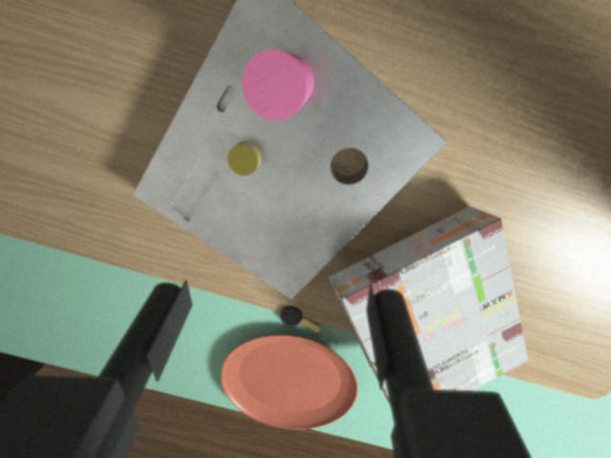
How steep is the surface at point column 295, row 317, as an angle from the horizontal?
1 degree

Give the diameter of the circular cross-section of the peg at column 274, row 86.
0.032 m

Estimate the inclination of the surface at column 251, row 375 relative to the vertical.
90 degrees

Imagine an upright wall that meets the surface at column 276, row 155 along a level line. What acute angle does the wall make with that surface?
90 degrees

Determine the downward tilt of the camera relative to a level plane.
63 degrees

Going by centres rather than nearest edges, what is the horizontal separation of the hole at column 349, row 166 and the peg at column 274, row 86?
0.070 m

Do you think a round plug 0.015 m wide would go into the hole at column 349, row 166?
Yep

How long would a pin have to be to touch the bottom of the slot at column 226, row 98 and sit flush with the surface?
0.007 m

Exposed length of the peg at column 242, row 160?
0.011 m

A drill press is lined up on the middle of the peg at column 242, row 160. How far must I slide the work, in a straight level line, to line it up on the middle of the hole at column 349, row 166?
0.075 m

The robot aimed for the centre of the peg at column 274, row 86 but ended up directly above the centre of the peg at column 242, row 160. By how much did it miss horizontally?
0.060 m

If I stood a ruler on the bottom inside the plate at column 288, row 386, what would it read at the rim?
0.010 m

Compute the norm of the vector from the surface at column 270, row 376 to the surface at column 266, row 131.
0.280 m

